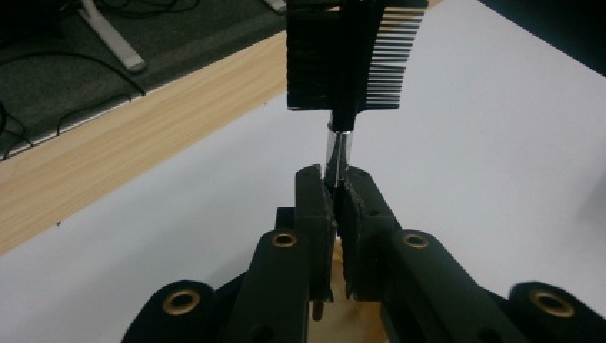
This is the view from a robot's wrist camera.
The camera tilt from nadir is 31°.
